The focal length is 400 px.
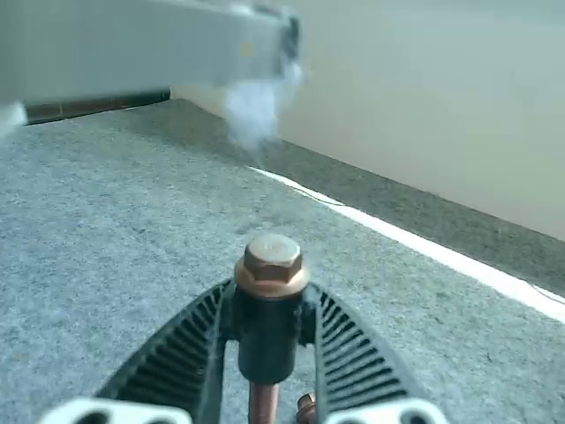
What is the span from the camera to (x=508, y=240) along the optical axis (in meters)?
0.413

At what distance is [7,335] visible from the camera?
10.51 inches

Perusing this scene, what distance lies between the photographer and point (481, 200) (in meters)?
0.462

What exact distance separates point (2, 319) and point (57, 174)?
0.784ft

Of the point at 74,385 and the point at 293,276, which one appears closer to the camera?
the point at 293,276

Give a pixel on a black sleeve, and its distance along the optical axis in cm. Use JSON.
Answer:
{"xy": [267, 340], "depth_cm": 11.5}

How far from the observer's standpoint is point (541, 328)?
30.8 centimetres

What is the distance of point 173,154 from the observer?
54.7cm

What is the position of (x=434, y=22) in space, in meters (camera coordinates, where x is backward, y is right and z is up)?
(-0.425, 0.151, 0.202)

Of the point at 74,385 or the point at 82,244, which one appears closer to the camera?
the point at 74,385

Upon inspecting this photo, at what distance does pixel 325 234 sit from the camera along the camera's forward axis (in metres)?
0.400

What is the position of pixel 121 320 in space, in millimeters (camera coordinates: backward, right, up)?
(-285, -122, -77)

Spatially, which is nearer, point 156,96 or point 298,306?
point 298,306

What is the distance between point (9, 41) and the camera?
2.97 inches

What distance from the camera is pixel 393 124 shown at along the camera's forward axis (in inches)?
19.62

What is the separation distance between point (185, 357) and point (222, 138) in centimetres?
55.0

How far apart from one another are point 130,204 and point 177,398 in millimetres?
376

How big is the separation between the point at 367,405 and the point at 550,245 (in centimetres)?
41.8
